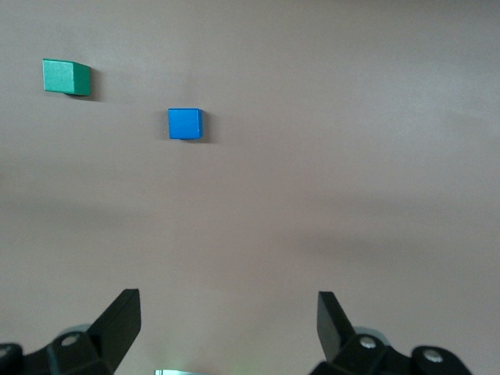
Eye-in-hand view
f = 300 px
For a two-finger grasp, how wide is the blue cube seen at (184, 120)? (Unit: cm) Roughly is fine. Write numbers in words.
Five centimetres

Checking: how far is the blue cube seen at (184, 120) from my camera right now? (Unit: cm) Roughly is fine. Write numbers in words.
Fifty centimetres

